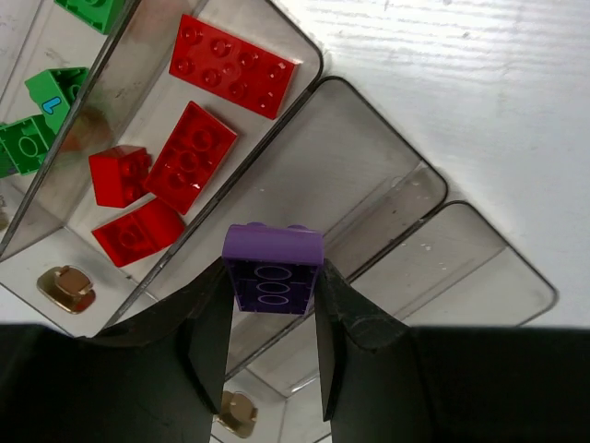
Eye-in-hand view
[request] Which has the larger depth value, the point at <428, 106> or the point at <279, 233>?
[reply] point at <428, 106>
[request] I need to know which of the point at <302, 56> and the point at <234, 190> is farther from the camera.
[reply] point at <234, 190>
[request] Along the viewing direction, how far away is the point at <328, 180>, in cm?
[reply] 23.0
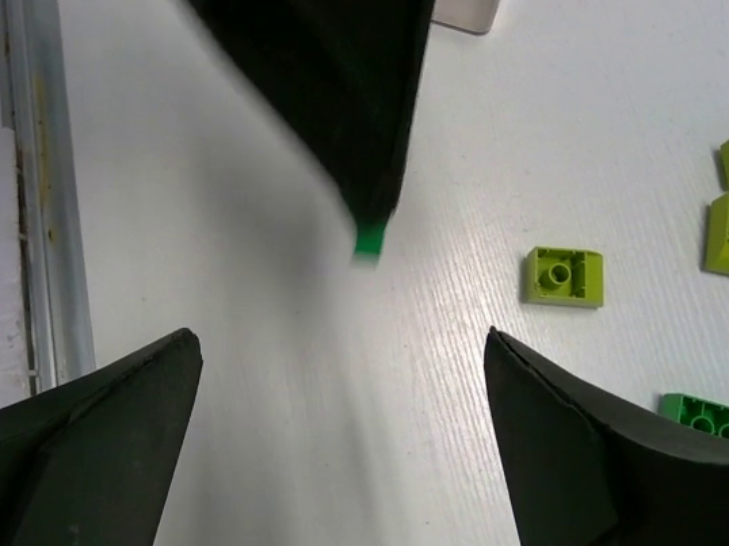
[request] Which has the larger depth value, the point at <439, 342> or the point at <346, 30>?
[reply] point at <439, 342>
[request] I need to know which of the point at <442, 480> and the point at <308, 105> is farther from the camera.
[reply] point at <442, 480>
[request] Along the viewing direction, how far away is the point at <320, 459>, in cm?
[reply] 32.0
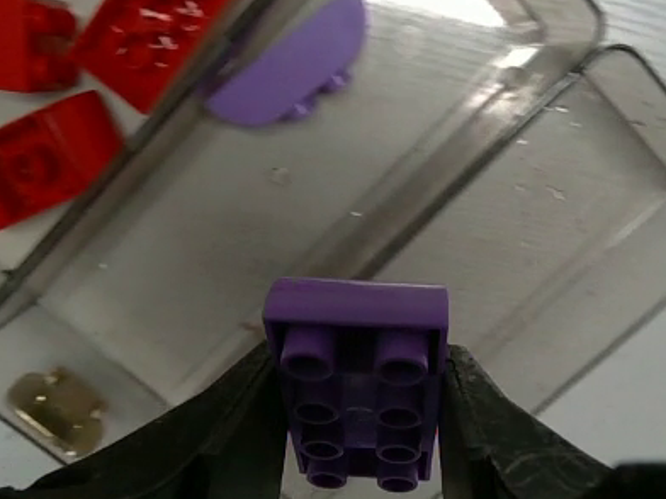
[request] Which has the larger depth value, the point at <199, 481> or the point at <607, 455>?
[reply] point at <607, 455>
[request] I need to know which of the point at <422, 340> and the point at <556, 409> is farther from the camera.
[reply] point at <556, 409>
[request] Along the viewing direction, how far away is the point at <653, 438>, in cm?
[reply] 29.0
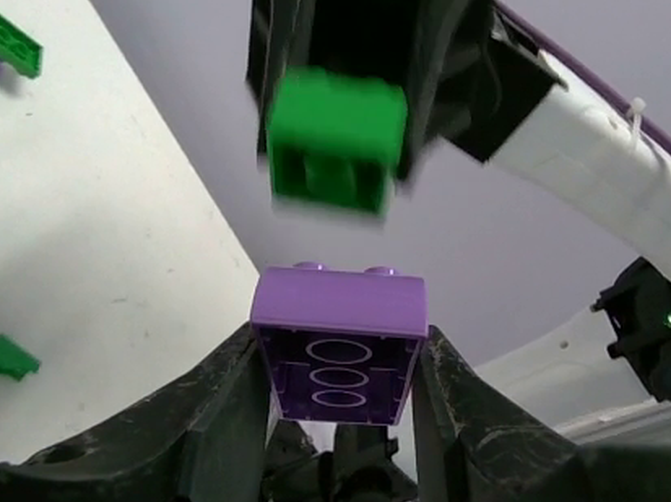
[request] Which has the larger depth value, the point at <571, 428> or the point at <5, 267>?
[reply] point at <571, 428>
[request] I need to know which of the point at <187, 489> and the point at <356, 247> is farther from the camera.
[reply] point at <356, 247>
[request] Along the viewing direction, how far away is the point at <559, 119>, in cm?
[reply] 31.9
